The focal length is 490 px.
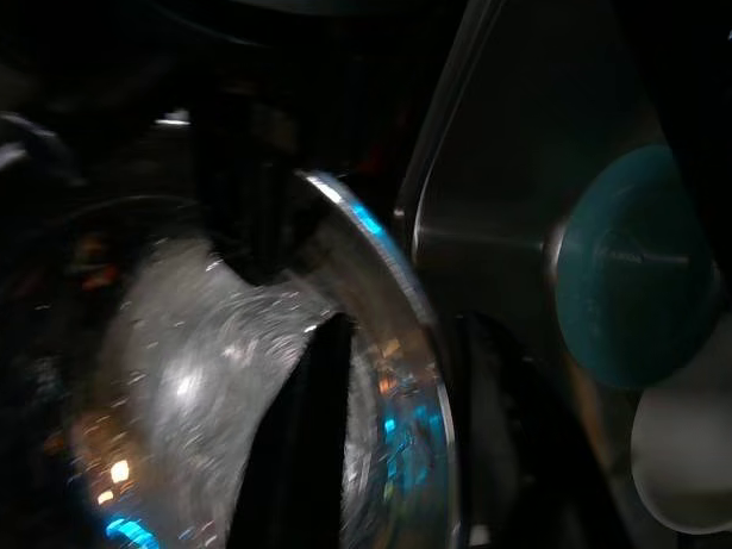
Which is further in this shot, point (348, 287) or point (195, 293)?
point (195, 293)

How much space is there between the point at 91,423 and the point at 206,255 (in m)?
0.067

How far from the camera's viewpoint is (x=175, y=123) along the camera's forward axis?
0.110m

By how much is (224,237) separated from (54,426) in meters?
0.083

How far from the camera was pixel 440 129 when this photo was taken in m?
0.436

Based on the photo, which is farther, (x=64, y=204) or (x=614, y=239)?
(x=614, y=239)

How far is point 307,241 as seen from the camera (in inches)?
5.16

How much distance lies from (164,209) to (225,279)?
0.091ft

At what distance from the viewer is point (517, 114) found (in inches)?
15.99

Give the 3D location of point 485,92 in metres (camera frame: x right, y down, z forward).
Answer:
(0.097, -0.150, 0.397)

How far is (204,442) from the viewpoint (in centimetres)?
15.1

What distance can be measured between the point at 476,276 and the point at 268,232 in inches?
16.02

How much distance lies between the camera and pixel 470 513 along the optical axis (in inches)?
3.48

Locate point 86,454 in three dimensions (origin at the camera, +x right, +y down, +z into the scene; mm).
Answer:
(-89, 57, 156)

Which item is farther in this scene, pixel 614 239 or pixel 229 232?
pixel 614 239

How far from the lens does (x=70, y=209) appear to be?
13.5 cm

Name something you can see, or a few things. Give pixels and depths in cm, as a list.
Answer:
- teal round dish (630, 266): 44.2 cm

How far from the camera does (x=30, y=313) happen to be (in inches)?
5.88
